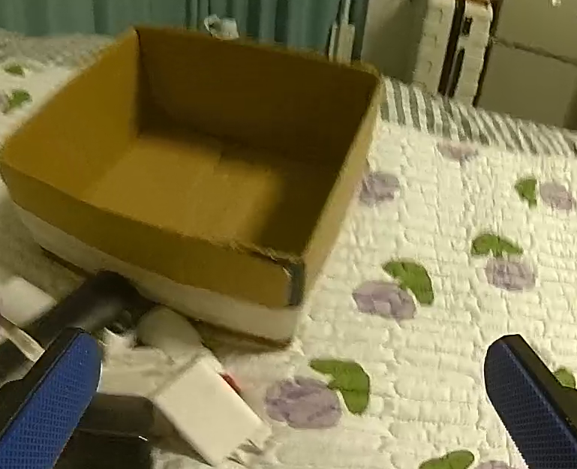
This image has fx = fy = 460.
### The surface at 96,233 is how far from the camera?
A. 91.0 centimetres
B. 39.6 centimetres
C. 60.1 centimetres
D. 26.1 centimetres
D.

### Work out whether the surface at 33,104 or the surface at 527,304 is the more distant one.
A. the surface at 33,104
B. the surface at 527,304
A.

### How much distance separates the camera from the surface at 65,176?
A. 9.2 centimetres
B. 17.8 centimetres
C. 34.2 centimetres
C.

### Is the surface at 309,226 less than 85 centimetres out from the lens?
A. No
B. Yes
B.

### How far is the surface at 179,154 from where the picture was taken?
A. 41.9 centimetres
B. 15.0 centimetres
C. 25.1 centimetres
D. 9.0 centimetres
A.

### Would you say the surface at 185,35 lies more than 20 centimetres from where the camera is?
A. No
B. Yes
B.

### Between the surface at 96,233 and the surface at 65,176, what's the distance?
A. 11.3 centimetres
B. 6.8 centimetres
A.

